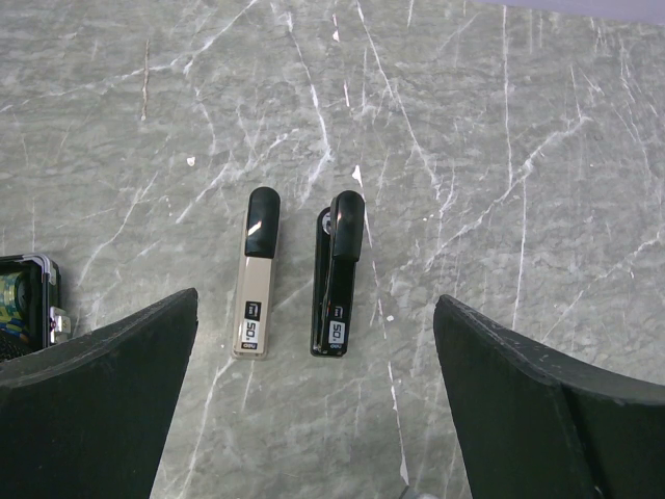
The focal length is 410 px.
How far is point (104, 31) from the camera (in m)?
0.44
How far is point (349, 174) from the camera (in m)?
0.45
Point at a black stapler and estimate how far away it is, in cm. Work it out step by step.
Position in the image: (337, 276)
Edge pixels: (332, 356), (342, 192)
Size in pixels = √((342 − 332)² + (356 − 192)²) = 164 px
Physical size ≈ 14.6 cm
Depth = focal length × physical size / size in pixels = 410 × 14.6 / 164 = 36.5 cm
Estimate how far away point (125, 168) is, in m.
0.40
